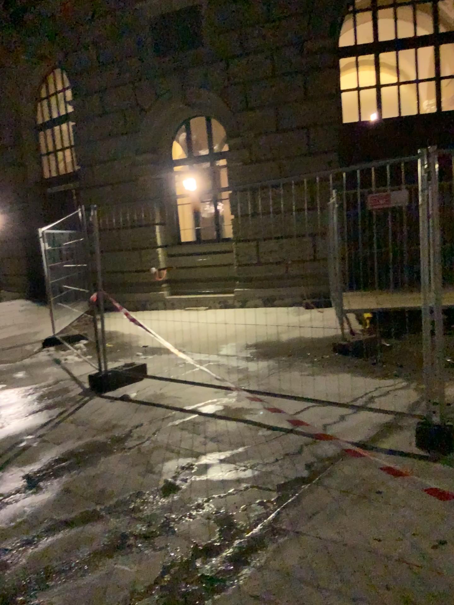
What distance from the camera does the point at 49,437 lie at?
403cm

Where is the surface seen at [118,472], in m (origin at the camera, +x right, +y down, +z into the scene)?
(-0.71, 1.16, 3.31)

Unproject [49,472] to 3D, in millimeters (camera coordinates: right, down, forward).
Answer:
(-1185, 1189, 3385)

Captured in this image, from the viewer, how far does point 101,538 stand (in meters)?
2.57

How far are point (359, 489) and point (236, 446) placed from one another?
101 centimetres

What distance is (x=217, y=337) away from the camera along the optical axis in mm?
4535

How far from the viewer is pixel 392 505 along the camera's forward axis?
2.64m

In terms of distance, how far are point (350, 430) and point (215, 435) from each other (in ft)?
3.28

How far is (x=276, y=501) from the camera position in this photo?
2.81 metres

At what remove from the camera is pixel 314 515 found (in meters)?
2.63

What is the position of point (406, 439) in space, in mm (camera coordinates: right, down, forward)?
(1174, 934, 3273)

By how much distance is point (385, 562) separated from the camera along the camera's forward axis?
2229 millimetres

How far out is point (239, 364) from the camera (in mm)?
4422

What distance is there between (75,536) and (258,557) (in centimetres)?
97

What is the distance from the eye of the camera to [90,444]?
3.83 metres

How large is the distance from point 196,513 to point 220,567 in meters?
0.48
